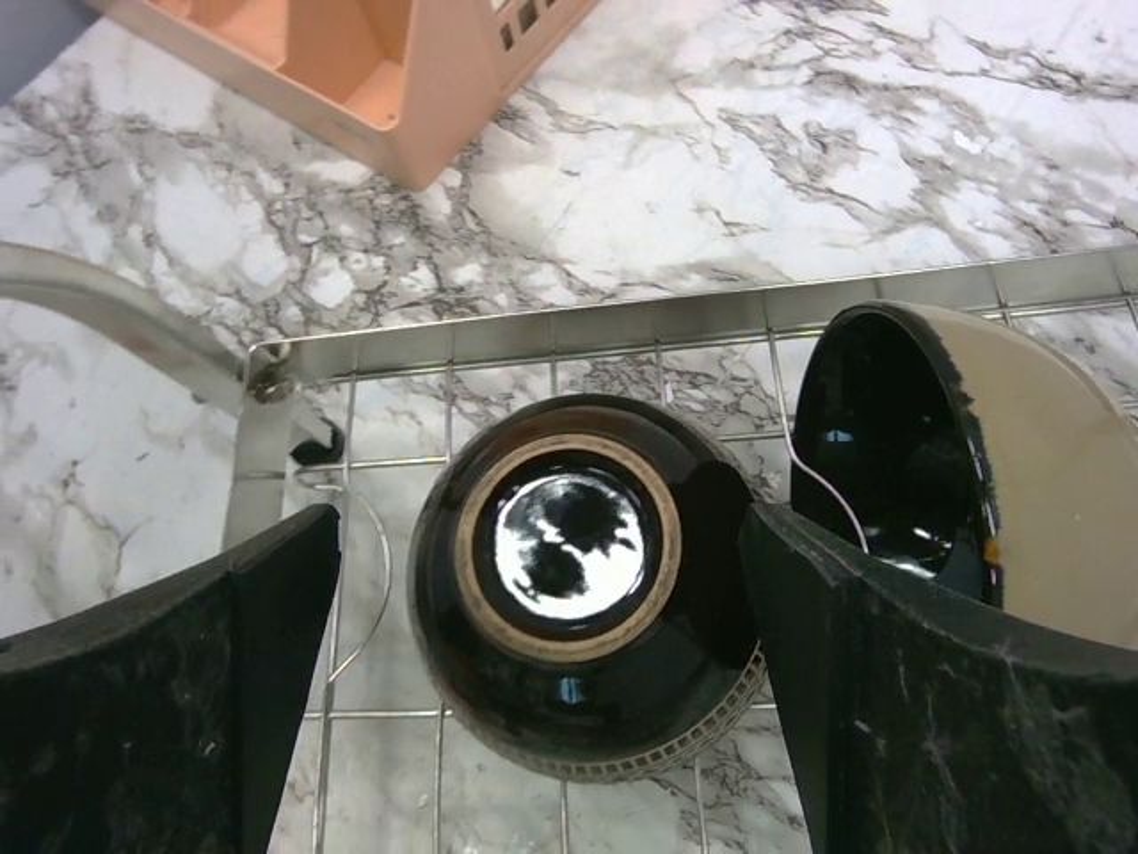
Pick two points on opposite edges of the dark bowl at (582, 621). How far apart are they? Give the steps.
Physical size ≈ 9.6 cm
Edge pixels: (569, 398), (597, 779)
Size in pixels = √((597 − 569)² + (779 − 398)²) = 382 px
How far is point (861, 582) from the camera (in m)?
0.10
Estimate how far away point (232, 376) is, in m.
0.23
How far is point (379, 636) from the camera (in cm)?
27.2
